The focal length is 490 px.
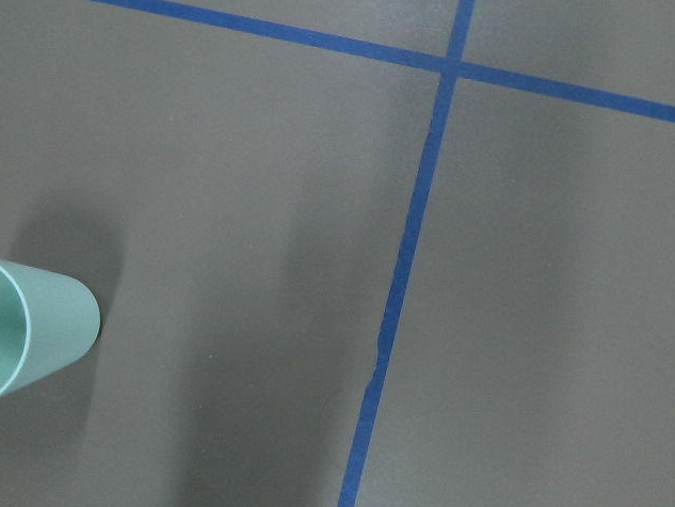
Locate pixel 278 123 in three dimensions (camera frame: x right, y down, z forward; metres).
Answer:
(-0.038, -0.084, 0.316)

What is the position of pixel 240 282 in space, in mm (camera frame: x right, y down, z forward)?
(-61, 18, 311)

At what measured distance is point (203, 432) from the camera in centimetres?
30.7

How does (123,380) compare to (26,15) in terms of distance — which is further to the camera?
(26,15)

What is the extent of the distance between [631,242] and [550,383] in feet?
0.32

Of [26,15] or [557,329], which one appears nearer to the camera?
[557,329]

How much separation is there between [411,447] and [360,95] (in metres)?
0.22

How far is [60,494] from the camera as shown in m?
0.31

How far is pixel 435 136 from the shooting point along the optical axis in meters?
0.31

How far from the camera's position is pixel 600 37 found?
30.5 centimetres

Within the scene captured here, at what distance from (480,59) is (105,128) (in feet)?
0.81

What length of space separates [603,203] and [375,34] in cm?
17.7

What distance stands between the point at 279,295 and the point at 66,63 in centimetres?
21.2

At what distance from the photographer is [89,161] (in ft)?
1.06

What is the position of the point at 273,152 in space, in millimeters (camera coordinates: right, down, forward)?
(-41, -65, 315)

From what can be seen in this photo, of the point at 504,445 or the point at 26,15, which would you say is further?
the point at 26,15

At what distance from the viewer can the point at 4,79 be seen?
1.085 feet

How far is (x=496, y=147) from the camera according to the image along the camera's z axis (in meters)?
0.31

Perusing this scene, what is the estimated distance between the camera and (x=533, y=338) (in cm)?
29.7

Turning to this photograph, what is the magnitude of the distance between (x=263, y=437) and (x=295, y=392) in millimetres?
34

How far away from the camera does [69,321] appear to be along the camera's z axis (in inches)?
10.71
